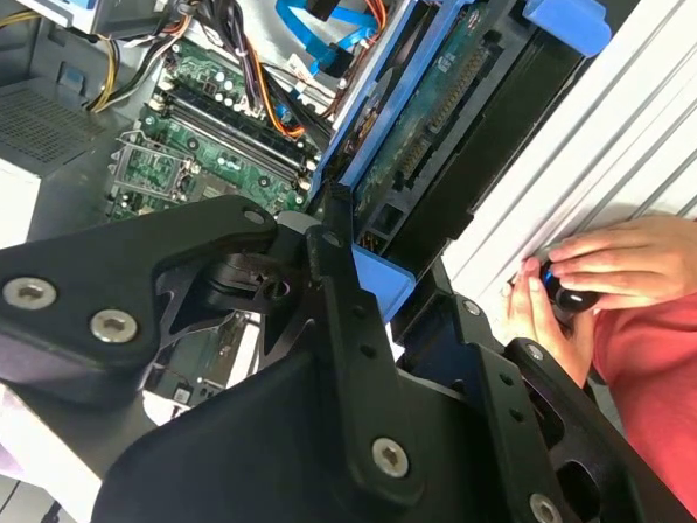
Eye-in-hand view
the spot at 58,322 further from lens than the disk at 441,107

nope

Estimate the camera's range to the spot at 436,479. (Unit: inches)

~2.8 inches

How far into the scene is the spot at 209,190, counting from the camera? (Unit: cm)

~46.2 centimetres

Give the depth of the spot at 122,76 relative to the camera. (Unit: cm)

~41.3 centimetres

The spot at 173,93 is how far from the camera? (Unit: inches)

~15.7 inches

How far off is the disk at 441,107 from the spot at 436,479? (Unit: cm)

~8.2 centimetres

